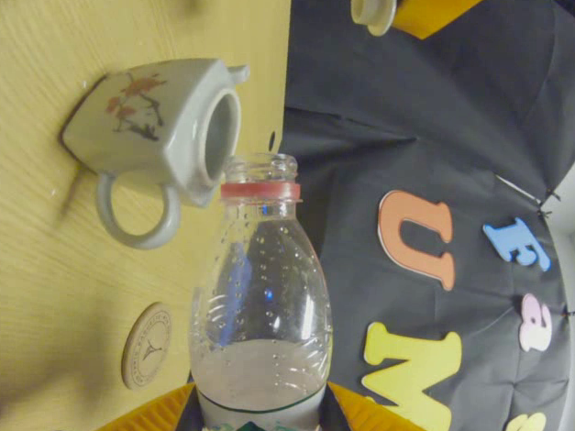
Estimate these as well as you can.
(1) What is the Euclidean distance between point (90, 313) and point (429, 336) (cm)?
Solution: 78.9
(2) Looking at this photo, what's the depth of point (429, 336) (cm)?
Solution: 67.4
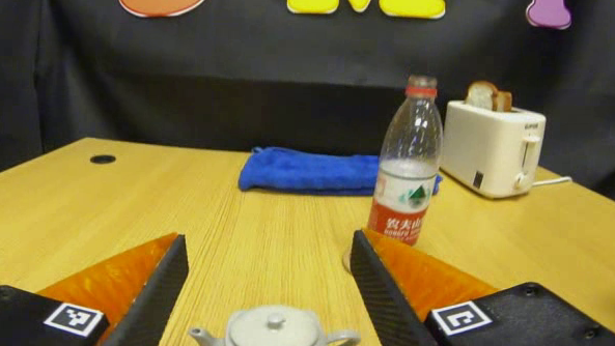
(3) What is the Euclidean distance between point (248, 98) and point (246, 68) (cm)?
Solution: 7.4
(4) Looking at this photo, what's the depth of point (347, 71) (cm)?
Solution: 64.6
